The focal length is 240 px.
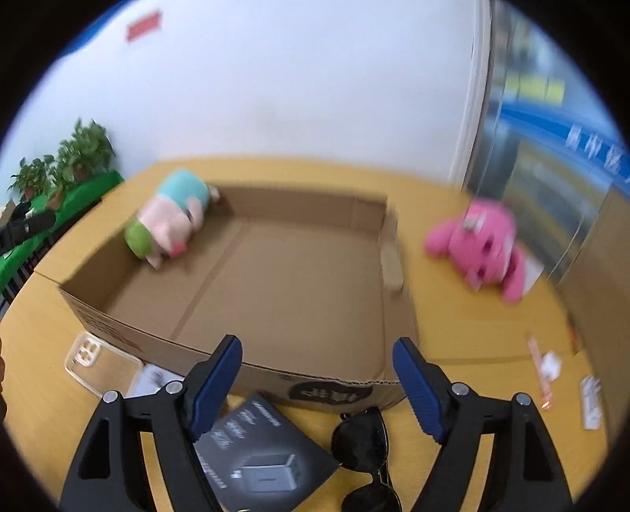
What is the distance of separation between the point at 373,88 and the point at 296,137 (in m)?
0.349

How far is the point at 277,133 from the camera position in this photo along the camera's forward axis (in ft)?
2.673

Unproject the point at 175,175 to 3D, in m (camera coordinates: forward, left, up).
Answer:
(0.365, 0.260, 0.180)

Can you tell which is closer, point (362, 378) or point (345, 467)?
point (345, 467)

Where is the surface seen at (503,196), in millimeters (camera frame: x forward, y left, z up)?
(655, -680, 277)

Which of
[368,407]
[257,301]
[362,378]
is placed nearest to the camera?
[368,407]

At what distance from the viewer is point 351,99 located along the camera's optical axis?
0.702 meters

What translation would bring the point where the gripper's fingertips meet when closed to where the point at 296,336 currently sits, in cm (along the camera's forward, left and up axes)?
(15.5, 2.5, -4.0)

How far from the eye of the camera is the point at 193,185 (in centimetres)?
37.7

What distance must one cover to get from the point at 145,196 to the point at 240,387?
684 millimetres

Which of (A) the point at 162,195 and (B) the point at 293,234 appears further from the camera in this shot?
(B) the point at 293,234

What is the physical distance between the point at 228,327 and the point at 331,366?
0.135m

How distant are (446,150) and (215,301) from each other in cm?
95.6

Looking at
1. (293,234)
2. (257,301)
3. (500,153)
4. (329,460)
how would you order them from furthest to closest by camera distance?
(500,153) → (293,234) → (257,301) → (329,460)

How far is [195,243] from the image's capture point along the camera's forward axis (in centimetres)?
40.4

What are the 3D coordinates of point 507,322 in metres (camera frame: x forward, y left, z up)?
(0.319, -0.332, -0.087)

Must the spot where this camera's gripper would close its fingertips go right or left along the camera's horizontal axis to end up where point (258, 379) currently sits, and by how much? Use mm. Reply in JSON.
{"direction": "left", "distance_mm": 49}

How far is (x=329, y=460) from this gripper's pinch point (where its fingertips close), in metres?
0.114

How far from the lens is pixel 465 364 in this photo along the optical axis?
0.871 ft

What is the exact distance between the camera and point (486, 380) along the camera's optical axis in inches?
9.60

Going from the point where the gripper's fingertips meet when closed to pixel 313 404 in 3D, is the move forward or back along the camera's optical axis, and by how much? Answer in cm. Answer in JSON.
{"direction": "forward", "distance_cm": 7.3}

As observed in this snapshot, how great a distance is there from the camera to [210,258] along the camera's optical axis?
0.377 meters

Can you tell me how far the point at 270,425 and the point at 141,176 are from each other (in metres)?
1.033

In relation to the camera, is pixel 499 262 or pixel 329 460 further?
pixel 499 262

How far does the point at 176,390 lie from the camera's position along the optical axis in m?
0.068

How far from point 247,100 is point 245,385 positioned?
94.3 centimetres

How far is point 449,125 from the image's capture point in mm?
701
